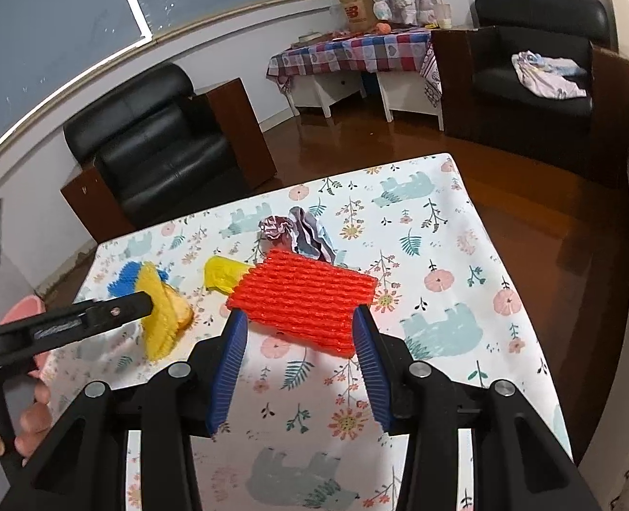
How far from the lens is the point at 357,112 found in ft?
6.120

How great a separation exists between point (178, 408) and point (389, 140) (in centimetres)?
157.7

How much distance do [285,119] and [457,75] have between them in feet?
4.820

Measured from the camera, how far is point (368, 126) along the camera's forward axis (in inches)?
64.54

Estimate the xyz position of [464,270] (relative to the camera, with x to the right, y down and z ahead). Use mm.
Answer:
(112, 13, 201)

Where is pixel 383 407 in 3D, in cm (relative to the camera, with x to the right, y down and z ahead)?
(2.0, 4.3, 7.3)

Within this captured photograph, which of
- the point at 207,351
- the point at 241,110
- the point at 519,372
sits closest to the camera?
the point at 207,351

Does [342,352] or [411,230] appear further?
[411,230]

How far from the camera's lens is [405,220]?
0.855 ft

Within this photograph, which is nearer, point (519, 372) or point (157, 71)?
point (519, 372)

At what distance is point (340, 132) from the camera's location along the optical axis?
1676 millimetres

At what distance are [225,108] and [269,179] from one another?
425mm

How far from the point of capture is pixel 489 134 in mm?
1080

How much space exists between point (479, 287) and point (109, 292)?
0.400 meters

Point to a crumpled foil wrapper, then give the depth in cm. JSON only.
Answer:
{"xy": [298, 233], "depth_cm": 24.9}

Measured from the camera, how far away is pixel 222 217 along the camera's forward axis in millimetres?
341

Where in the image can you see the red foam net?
(303, 301)

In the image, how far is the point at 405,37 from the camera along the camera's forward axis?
3.521 feet

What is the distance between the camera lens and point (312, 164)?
147.7cm
